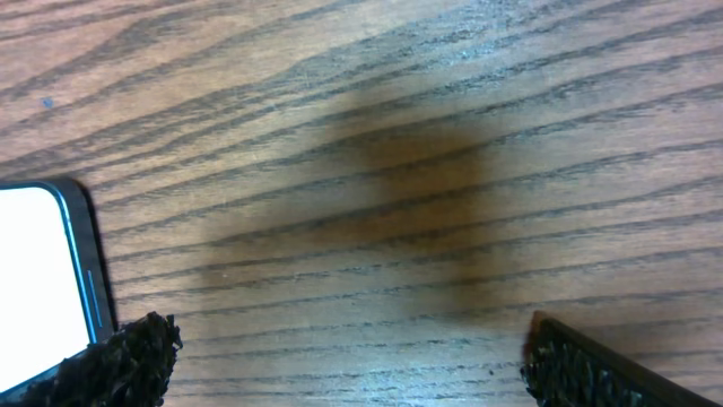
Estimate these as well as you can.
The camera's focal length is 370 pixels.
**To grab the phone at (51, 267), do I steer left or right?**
Left, that's it.

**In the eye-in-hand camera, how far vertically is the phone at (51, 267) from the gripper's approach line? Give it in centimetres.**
Looks like 0.8 cm up.

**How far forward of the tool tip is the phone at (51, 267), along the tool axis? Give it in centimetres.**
Close to 1.8 cm.

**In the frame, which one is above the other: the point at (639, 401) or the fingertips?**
The fingertips appear above the point at (639, 401) in the frame.

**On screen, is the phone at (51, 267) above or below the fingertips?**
In the camera image, the phone at (51, 267) is above the fingertips.

